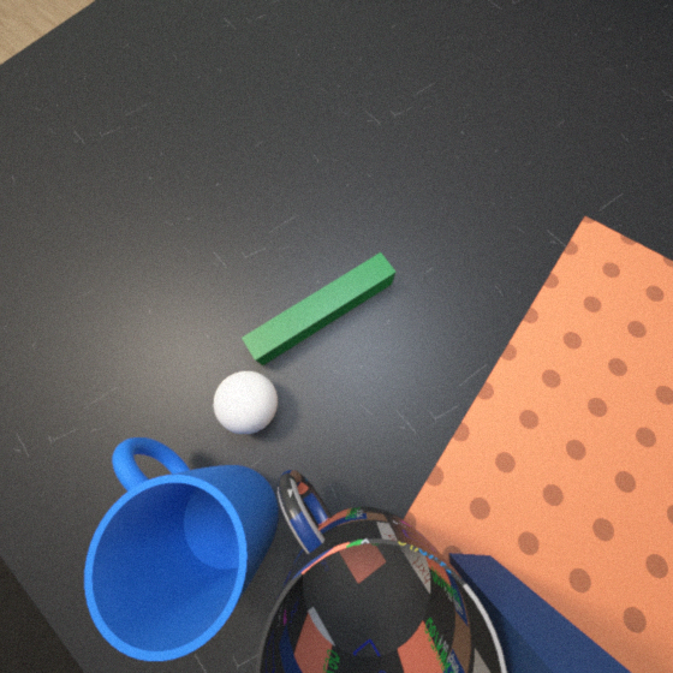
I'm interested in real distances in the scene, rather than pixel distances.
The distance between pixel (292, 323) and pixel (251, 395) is 6.1 cm.
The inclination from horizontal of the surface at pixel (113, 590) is 90°.
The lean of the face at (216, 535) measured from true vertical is 90°.
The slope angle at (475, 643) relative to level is 89°.
